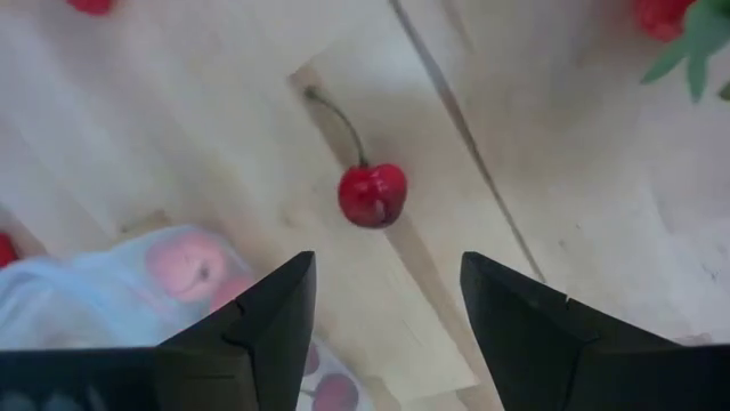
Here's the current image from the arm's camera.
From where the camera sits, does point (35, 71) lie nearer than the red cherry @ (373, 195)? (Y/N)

N.

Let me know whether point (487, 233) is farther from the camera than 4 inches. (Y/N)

Y.

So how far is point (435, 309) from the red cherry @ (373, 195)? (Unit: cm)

6.4 centimetres.

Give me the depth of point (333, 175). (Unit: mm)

143 millimetres.

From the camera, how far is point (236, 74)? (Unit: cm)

13.6 centimetres.

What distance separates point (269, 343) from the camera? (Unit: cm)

6.4 centimetres.

